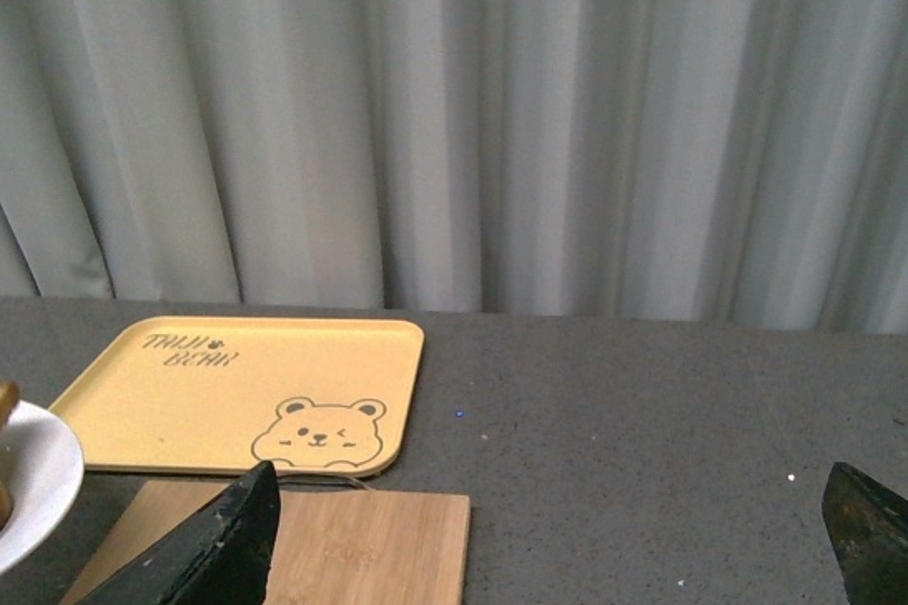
Robot, how far forward along the gripper's pointing direction is the plate at x=37, y=456 from your fingertips?
=> 211 millimeters.
How much lateral travel brings the tool tip in line with the plate at x=37, y=456?
=> Left: 263 millimeters.
